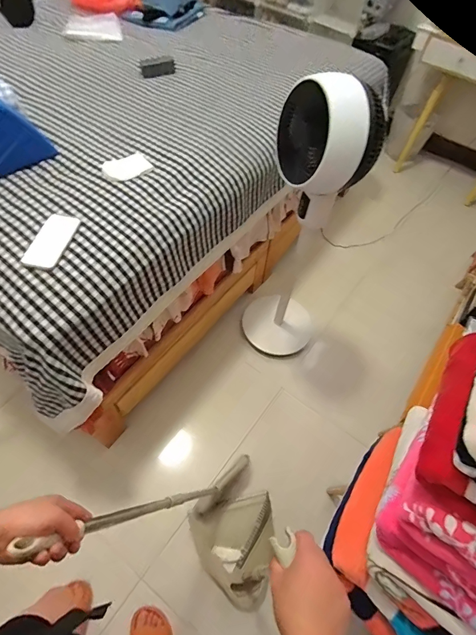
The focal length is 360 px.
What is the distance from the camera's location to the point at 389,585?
620 millimetres

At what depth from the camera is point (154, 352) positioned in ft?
3.990

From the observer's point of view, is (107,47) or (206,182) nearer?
(206,182)

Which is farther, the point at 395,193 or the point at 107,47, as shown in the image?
the point at 395,193

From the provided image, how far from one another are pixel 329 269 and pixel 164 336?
977 millimetres

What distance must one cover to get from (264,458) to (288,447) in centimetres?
10.0

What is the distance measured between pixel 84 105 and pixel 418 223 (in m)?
1.770

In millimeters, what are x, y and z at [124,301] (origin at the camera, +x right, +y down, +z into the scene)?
(-288, -40, 921)

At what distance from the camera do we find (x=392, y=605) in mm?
639

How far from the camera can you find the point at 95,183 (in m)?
1.023

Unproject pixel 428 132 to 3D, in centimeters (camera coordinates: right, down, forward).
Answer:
(120.9, -116.9, 229.7)

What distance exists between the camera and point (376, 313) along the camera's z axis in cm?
179.2

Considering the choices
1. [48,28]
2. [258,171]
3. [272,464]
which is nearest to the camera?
[258,171]

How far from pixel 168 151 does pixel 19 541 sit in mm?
1057

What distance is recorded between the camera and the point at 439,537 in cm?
51.2

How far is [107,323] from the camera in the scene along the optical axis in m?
0.898

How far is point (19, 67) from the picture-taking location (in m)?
1.348

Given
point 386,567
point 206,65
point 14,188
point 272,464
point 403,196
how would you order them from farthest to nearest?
1. point 403,196
2. point 206,65
3. point 272,464
4. point 14,188
5. point 386,567

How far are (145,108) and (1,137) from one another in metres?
0.548

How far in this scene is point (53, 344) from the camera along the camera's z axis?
794mm

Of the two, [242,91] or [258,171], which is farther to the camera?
[242,91]

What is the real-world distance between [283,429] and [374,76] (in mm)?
1697

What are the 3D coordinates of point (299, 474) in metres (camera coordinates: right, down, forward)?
(0.223, 0.569, 1.317)
